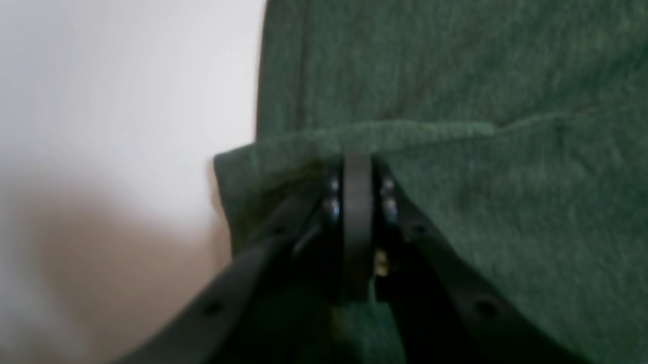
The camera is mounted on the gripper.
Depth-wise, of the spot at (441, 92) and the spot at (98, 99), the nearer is the spot at (441, 92).
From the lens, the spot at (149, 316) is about 14 cm away.
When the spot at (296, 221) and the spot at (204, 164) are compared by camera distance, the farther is the spot at (204, 164).
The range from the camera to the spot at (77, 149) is 14 cm.
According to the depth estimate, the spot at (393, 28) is 13 cm from the camera.
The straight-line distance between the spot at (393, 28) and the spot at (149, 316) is 14 cm.
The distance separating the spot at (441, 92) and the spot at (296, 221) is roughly 7 cm.
